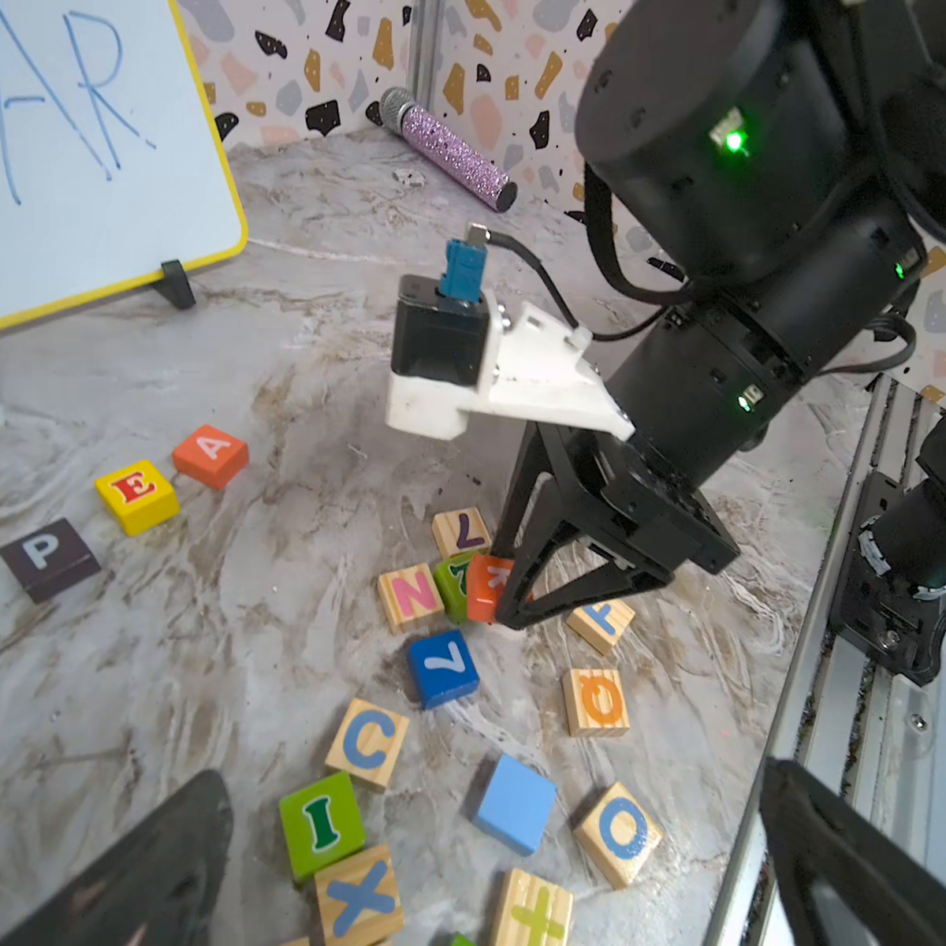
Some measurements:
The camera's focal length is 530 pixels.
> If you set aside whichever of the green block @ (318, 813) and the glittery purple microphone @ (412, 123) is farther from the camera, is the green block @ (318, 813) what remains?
yes
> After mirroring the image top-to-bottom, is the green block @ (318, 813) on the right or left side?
left
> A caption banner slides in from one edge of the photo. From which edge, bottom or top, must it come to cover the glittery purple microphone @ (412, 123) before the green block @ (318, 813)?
top
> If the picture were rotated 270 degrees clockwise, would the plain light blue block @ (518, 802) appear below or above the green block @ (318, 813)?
above
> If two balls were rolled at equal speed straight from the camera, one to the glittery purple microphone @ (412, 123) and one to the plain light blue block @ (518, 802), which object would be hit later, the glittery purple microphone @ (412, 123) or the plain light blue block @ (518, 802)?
the glittery purple microphone
